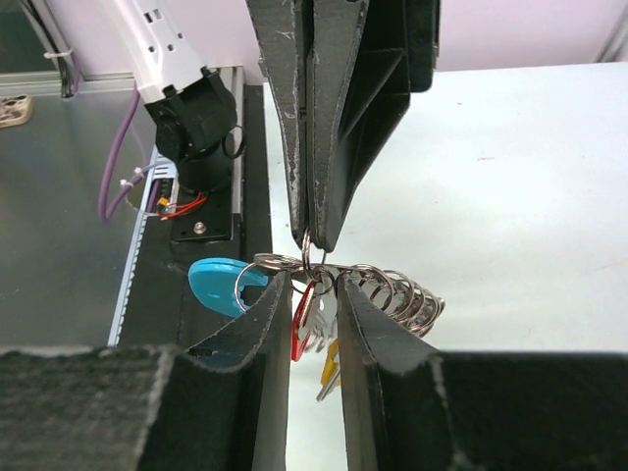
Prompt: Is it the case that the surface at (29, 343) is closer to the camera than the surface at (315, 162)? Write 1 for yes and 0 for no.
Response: 0

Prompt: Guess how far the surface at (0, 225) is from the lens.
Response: 46.9 cm.

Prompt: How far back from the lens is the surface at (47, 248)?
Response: 44.6 cm.

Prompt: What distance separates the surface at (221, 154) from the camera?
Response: 47.1 cm.

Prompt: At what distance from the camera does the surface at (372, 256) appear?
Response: 44.6 cm.

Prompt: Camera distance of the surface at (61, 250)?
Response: 44.6 cm.

